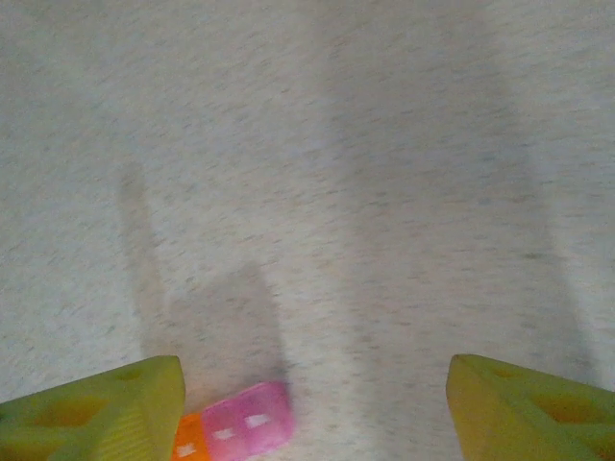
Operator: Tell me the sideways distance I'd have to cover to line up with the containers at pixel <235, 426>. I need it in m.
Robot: 0.050m left
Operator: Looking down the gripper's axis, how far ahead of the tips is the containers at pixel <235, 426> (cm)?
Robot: ~9.7cm
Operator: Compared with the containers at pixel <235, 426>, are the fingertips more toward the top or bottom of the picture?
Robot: top
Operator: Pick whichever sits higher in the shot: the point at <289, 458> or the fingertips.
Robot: the fingertips
